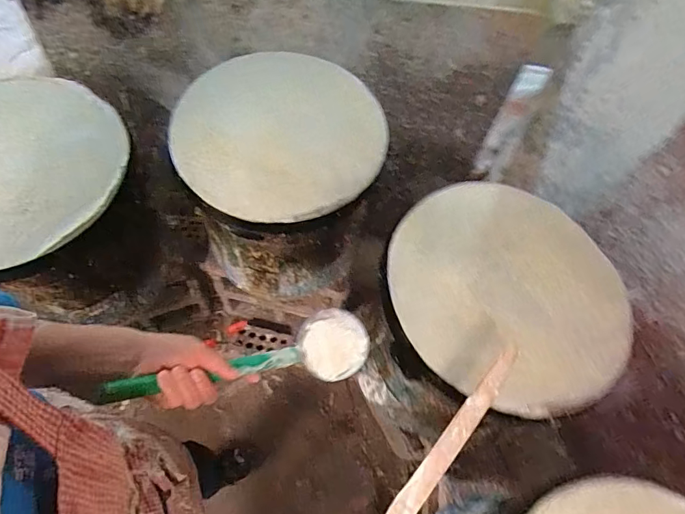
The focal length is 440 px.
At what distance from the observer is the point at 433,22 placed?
0.984m

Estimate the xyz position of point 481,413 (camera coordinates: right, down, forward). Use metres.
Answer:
(0.173, 0.195, 0.564)

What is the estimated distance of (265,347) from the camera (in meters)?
1.405

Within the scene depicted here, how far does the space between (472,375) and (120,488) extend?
1.493 feet

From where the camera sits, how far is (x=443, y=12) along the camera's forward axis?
0.969 m

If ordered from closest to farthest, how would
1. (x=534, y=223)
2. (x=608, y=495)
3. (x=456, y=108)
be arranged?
1. (x=608, y=495)
2. (x=534, y=223)
3. (x=456, y=108)

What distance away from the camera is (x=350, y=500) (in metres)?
1.258

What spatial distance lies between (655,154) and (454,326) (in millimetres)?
595

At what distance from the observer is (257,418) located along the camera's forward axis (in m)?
1.366

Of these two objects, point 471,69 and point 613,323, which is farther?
point 471,69

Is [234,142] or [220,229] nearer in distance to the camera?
[234,142]

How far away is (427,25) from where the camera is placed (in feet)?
3.247

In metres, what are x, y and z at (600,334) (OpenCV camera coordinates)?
(0.391, 0.117, 0.694)

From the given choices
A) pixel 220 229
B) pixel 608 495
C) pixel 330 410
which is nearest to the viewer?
pixel 608 495

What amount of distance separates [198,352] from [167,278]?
70.3 centimetres

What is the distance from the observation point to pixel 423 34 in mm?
1010

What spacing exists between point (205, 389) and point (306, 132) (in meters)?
0.485

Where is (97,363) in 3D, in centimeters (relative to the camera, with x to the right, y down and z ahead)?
(-24.7, 10.7, 43.7)

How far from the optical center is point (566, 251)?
0.755 metres

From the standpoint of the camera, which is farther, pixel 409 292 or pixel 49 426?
pixel 409 292

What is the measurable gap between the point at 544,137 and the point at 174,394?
3.666 ft

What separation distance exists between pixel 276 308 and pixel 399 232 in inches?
30.75

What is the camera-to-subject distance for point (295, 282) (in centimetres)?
98.8
